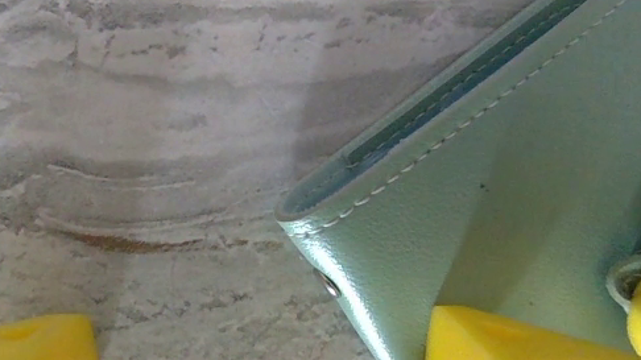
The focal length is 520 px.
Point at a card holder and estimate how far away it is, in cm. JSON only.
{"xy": [495, 197], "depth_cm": 8.7}
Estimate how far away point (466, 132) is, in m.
0.084
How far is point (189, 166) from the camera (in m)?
0.091
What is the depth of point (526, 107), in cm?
8.6
